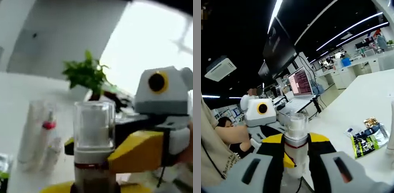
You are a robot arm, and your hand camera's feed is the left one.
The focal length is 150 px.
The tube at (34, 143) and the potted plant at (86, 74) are 85.8 cm apart.
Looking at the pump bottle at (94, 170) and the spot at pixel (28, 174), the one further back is the spot at pixel (28, 174).
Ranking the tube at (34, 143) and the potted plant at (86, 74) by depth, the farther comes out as the potted plant.
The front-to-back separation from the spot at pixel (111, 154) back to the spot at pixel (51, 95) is 93.2 cm.
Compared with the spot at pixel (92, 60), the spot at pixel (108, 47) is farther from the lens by 139.4 cm.
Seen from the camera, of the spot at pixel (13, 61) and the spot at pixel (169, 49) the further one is the spot at pixel (13, 61).
